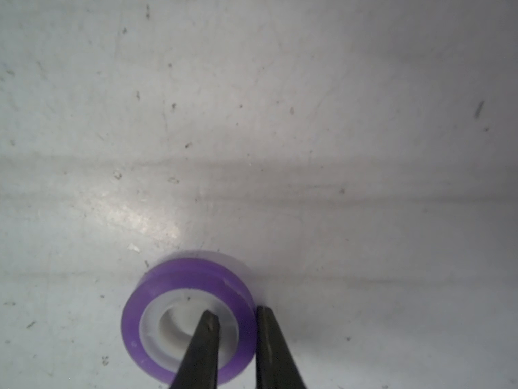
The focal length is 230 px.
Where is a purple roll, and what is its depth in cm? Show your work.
Pixel: (186, 285)
Edges: (121, 320), (255, 320)
Span in pixels = 255 - 121 = 134 px
Actual span ≈ 5.0 cm
Depth = focal length × actual span / span in pixels = 230 × 5.0 / 134 = 8.6 cm
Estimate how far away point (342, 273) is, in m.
0.09
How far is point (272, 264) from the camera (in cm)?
8.9
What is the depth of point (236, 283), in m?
0.09
